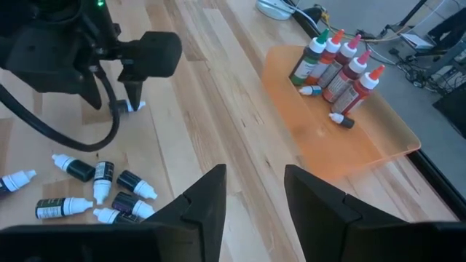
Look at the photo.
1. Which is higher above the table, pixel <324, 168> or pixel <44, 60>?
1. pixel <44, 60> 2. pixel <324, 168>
1. pixel <44, 60>
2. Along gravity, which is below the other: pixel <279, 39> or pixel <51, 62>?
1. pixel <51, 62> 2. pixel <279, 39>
2. pixel <279, 39>
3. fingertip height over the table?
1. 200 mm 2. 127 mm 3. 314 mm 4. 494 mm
1. 200 mm
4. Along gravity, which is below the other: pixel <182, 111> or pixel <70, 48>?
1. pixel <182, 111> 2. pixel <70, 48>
1. pixel <182, 111>
